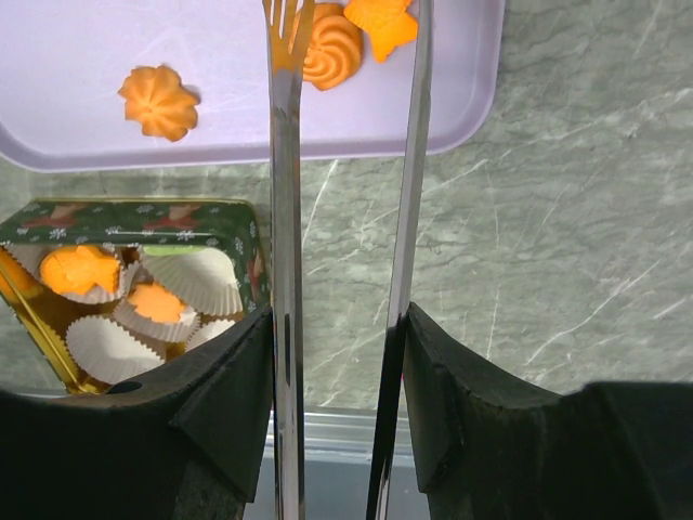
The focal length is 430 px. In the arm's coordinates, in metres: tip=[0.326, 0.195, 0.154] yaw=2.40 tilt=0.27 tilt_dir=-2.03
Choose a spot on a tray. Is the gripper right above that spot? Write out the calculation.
Tray: at (68, 51)
Where the gripper would land: (365, 155)
Offset right in the image ≈ -0.167 m
Offset up in the image ≈ 0.060 m
Image right, in the arm's axes = (cos(yaw), sin(yaw)) = (cos(2.40), sin(2.40)) = (-0.737, 0.675)
Image up, in the arm's axes = (-sin(yaw), cos(yaw)) = (-0.675, -0.737)
Move = offset right * image right + offset up * image up = -0.167 * (-0.737, 0.675) + 0.060 * (-0.675, -0.737) = (0.083, -0.157) m
New position = tip + move = (0.326, 0.195) + (0.083, -0.157) = (0.409, 0.038) m
Distance to move = sqrt(0.083^2 + (-0.157)^2) = 0.178 m
Lined up (within 0.02 m)? 0.178 >= 0.02, so no
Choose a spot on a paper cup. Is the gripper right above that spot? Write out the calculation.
Paper cup: at (200, 276)
Where the gripper would land: (365, 155)
Offset right in the image ≈ -0.122 m
Offset up in the image ≈ -0.092 m
Image right, in the arm's axes = (cos(yaw), sin(yaw)) = (cos(2.40), sin(2.40)) = (-0.737, 0.675)
Image up, in the arm's axes = (-sin(yaw), cos(yaw)) = (-0.675, -0.737)
Move = offset right * image right + offset up * image up = -0.122 * (-0.737, 0.675) + (-0.092) * (-0.675, -0.737) = (0.152, -0.015) m
New position = tip + move = (0.326, 0.195) + (0.152, -0.015) = (0.478, 0.180) m
Distance to move = sqrt(0.152^2 + (-0.015)^2) = 0.153 m
Lined up (within 0.02 m)? 0.153 >= 0.02, so no
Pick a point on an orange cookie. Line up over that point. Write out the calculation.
Orange cookie: at (157, 102)
Where the gripper would land: (365, 155)
Offset right in the image ≈ -0.117 m
Offset up in the image ≈ 0.036 m
Image right, in the arm's axes = (cos(yaw), sin(yaw)) = (cos(2.40), sin(2.40)) = (-0.737, 0.675)
Image up, in the arm's axes = (-sin(yaw), cos(yaw)) = (-0.675, -0.737)
Move = offset right * image right + offset up * image up = -0.117 * (-0.737, 0.675) + 0.036 * (-0.675, -0.737) = (0.062, -0.106) m
New position = tip + move = (0.326, 0.195) + (0.062, -0.106) = (0.388, 0.089) m
Distance to move = sqrt(0.062^2 + (-0.106)^2) = 0.123 m
Lined up before the move (within 0.02 m)? 0.123 >= 0.02, so no
